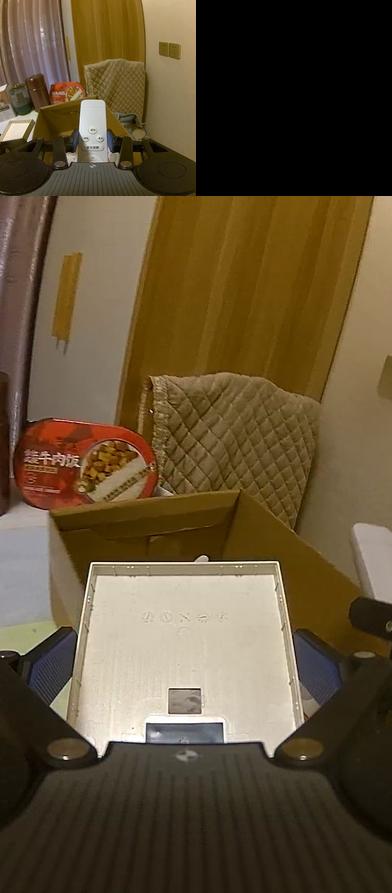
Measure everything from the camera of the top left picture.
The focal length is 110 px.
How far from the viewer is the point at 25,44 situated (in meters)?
1.058

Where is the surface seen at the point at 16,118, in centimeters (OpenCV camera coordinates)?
(-44.6, 10.9, 50.1)

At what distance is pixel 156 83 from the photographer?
0.705 metres

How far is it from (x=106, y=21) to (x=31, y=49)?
1.014 meters

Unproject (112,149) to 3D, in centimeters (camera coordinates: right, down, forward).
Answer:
(1.4, 4.6, 9.5)

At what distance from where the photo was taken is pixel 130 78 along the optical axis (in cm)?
69.5

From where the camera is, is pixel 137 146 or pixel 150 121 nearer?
pixel 137 146

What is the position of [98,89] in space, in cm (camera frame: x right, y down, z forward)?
(0.0, -4.8, 66.0)

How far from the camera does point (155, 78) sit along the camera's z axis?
0.708m

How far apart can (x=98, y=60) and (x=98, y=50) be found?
5.6 centimetres

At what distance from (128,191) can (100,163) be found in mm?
25

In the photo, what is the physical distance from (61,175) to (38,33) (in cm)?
146.1

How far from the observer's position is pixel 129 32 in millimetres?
633

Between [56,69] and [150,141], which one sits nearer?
[150,141]

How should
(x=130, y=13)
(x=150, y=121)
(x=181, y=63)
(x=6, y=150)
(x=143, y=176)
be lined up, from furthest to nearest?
(x=150, y=121), (x=130, y=13), (x=181, y=63), (x=6, y=150), (x=143, y=176)

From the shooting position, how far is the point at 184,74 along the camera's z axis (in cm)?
47.0

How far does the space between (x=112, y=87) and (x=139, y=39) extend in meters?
0.399

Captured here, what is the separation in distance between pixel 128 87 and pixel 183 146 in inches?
21.47

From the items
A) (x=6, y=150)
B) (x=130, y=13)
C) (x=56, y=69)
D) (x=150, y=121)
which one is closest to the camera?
(x=6, y=150)

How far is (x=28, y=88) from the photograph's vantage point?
19.64 inches

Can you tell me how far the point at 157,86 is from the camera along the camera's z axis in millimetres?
704

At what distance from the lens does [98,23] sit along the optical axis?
1.823ft
